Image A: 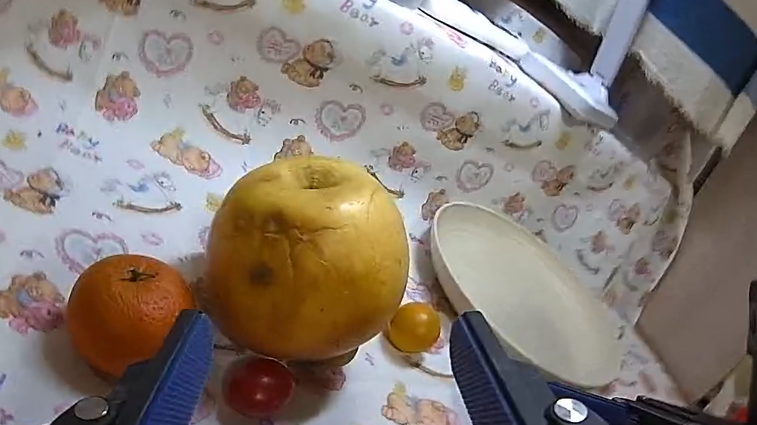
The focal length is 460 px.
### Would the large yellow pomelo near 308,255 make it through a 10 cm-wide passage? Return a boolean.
True

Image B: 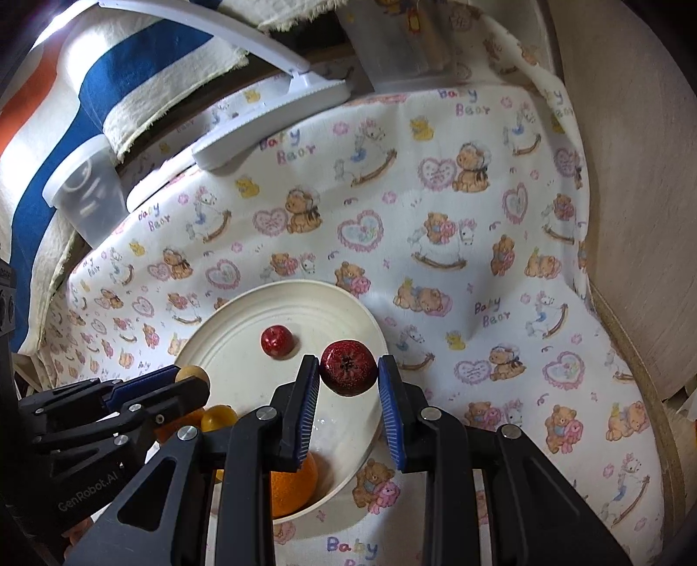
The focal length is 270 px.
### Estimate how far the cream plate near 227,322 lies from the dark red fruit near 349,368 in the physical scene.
Around 16.3 cm.

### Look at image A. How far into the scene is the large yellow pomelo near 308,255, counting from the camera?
Around 15.9 cm.

